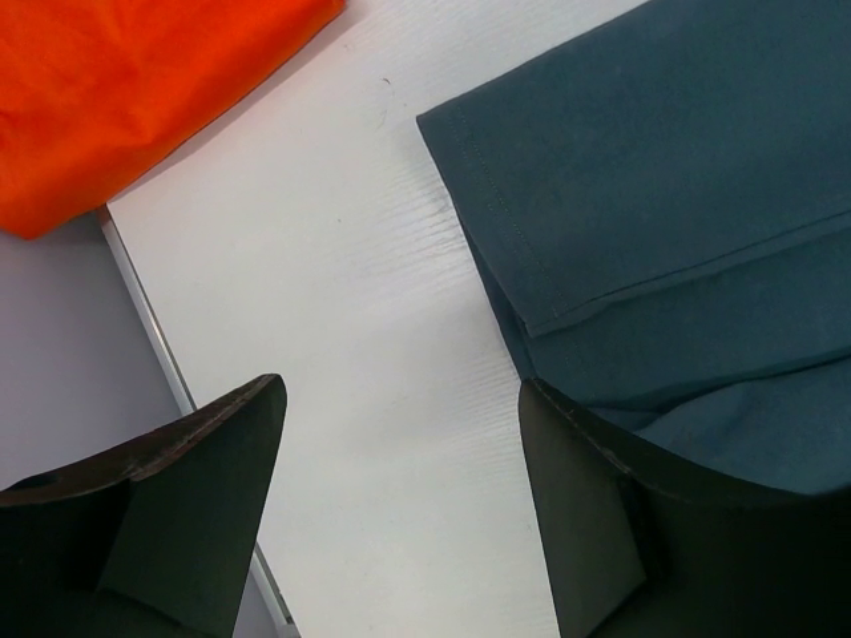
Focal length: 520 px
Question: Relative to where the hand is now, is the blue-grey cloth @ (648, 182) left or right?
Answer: In this image, the blue-grey cloth @ (648, 182) sits on the gripper's right.

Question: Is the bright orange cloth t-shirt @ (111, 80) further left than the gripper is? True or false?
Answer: true

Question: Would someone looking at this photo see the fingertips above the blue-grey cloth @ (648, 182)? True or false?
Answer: False.

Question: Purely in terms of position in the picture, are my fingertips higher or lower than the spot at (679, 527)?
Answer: The fingertips are higher in the picture.

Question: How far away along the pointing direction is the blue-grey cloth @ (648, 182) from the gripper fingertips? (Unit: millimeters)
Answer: In the gripper's forward direction, the gap from the tips to the blue-grey cloth @ (648, 182) measures 108 mm.

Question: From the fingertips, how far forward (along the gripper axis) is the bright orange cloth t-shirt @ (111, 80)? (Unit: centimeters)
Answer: The approach depth from the fingertips to the bright orange cloth t-shirt @ (111, 80) is about 19.1 cm.

